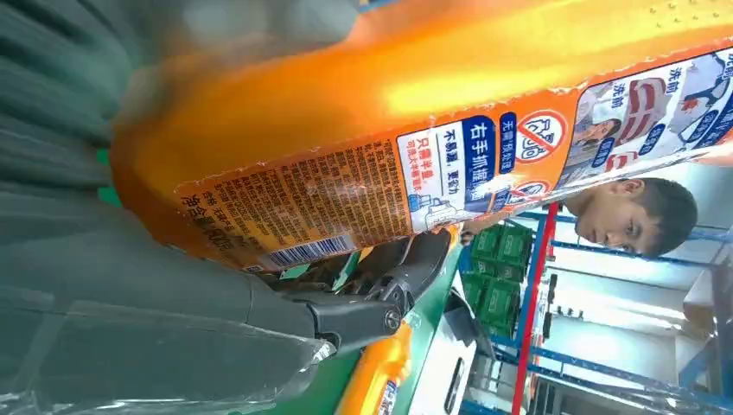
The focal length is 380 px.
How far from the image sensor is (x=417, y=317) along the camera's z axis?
2.465 feet
